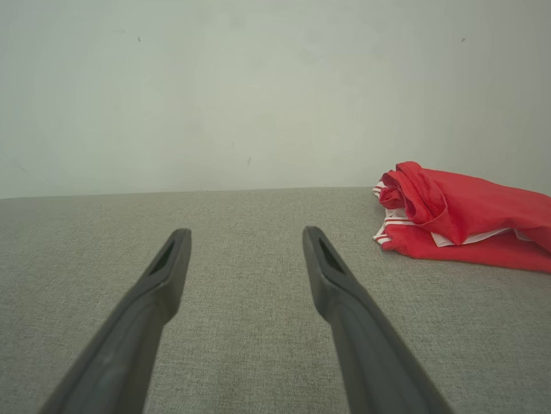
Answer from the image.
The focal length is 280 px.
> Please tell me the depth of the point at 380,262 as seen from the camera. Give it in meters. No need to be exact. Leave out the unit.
0.27
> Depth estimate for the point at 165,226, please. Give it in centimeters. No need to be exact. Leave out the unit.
33
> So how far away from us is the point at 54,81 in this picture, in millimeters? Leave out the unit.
520
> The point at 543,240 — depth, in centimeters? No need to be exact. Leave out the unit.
25
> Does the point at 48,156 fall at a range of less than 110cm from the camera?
yes
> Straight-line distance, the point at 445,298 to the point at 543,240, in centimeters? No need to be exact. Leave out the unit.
11
